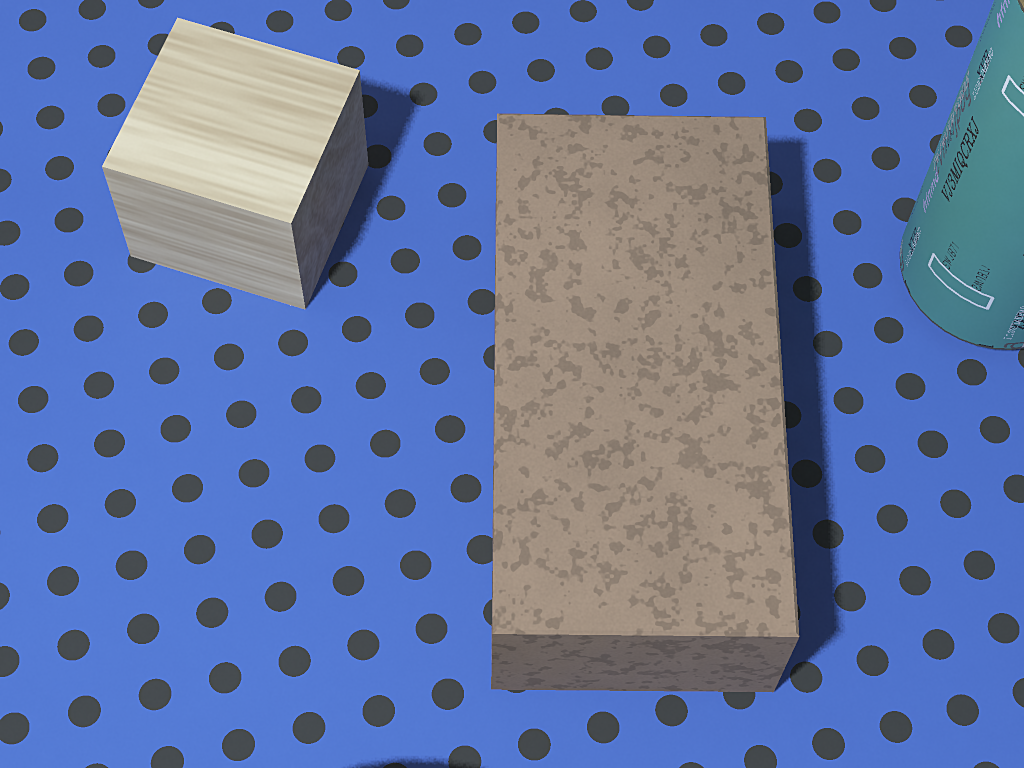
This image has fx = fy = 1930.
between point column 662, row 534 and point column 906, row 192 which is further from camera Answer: point column 906, row 192
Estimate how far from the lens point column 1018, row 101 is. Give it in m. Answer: 0.436
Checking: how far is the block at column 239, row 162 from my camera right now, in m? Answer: 0.496
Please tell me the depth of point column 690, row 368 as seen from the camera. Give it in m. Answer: 0.474
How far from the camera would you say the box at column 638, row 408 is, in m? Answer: 0.469
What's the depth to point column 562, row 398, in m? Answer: 0.470
